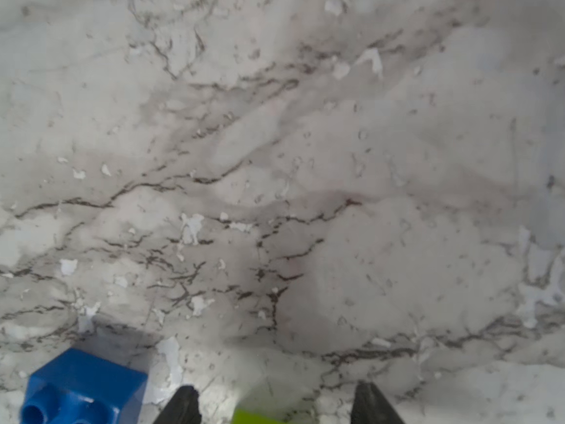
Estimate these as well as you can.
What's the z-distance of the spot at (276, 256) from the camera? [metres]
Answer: 0.113 metres
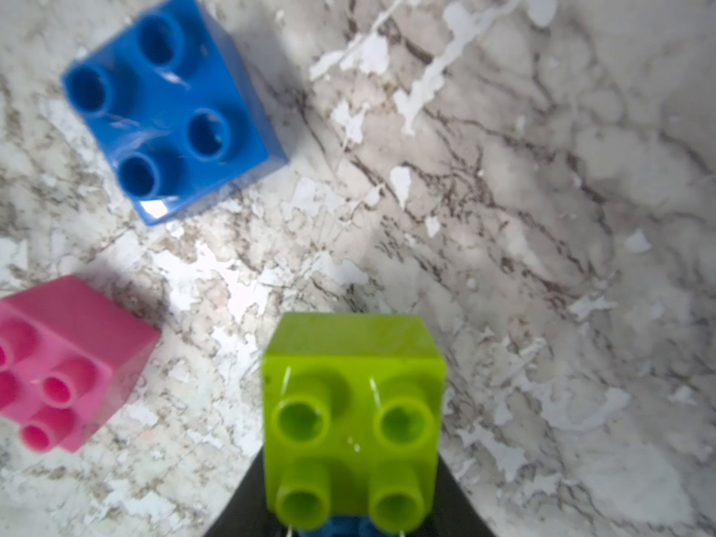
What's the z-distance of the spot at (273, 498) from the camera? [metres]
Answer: 0.061 metres
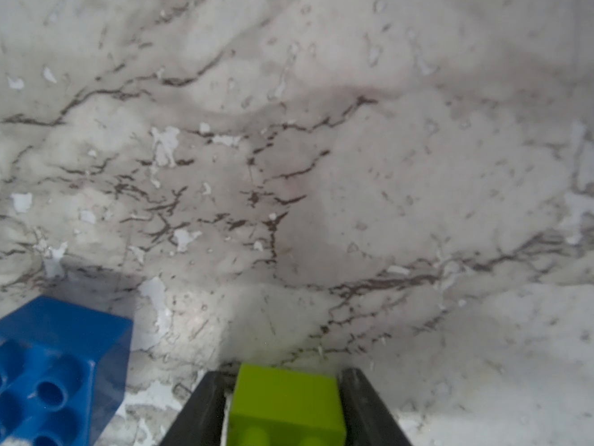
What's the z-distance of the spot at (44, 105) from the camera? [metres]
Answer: 0.079 metres
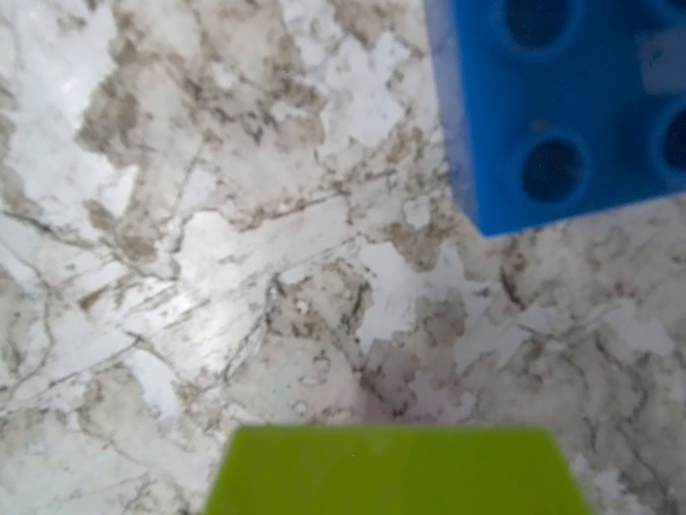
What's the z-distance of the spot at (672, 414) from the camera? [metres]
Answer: 0.092 metres
